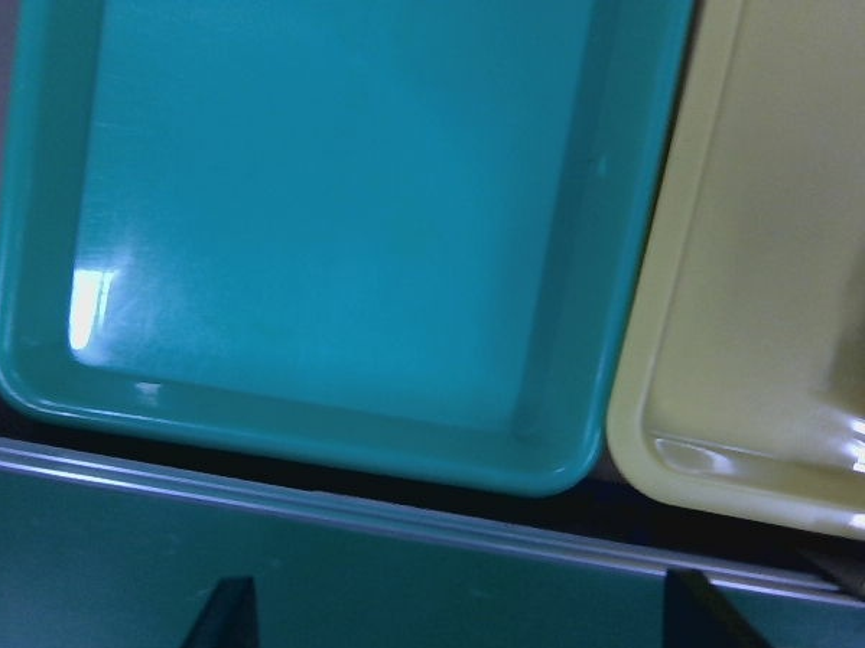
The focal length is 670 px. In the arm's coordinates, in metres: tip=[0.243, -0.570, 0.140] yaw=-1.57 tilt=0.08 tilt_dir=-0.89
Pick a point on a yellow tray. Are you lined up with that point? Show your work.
Yellow tray: at (738, 407)
Where the gripper would land: (417, 469)
Offset right in the picture ≈ 0.149 m
Offset up in the picture ≈ 0.017 m
Picture right, in the arm's axes = (cos(yaw), sin(yaw)) = (cos(-1.57), sin(-1.57)) = (0.001, -1.000)
Picture up, in the arm's axes = (-sin(yaw), cos(yaw)) = (1.000, 0.001)
Move = offset right × picture right + offset up × picture up = 0.149 × (0.001, -1.000) + 0.017 × (1.000, 0.001) = (0.017, -0.149) m
New position = tip + move = (0.243, -0.570) + (0.017, -0.149) = (0.260, -0.719) m
Distance to move = √(0.017² + (-0.149)²) = 0.150 m
Lined up (within 0.02 m)? 0.150 ≥ 0.02, so no
